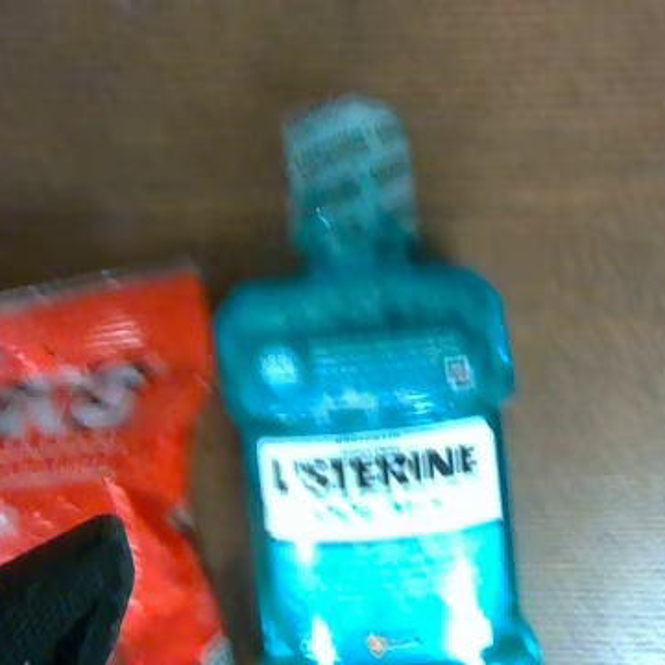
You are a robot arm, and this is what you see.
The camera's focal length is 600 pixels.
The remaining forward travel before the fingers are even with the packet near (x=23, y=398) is 0.06 m.
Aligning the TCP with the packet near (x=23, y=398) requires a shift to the left.
